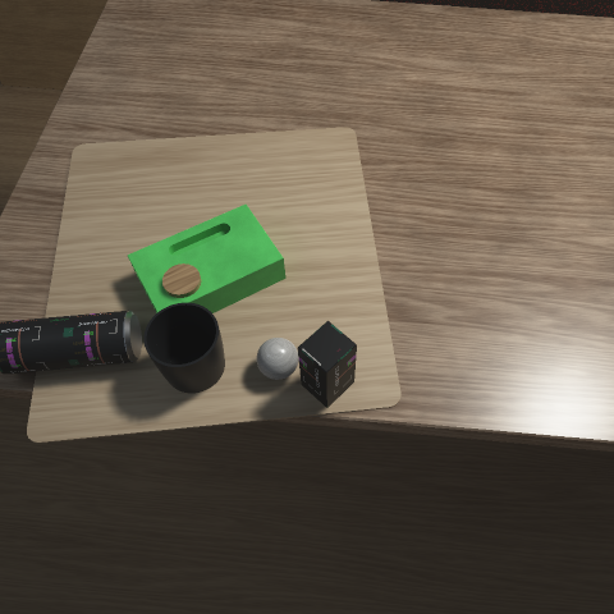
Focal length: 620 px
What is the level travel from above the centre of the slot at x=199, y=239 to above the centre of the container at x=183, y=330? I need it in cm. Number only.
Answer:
13.6
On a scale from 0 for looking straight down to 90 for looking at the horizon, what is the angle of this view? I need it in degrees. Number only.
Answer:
32
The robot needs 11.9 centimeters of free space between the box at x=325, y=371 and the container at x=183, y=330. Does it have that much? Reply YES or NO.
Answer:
NO.
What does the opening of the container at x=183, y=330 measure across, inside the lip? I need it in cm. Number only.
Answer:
6.5
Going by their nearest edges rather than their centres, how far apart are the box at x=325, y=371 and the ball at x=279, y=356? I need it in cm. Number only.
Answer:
0.9
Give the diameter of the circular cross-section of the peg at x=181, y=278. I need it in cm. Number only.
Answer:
3.9
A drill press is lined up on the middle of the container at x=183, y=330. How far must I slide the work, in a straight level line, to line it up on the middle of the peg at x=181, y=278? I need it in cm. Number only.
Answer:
8.0
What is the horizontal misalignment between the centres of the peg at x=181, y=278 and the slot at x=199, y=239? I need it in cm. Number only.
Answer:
5.9
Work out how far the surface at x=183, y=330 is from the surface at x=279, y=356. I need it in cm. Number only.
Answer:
11.0
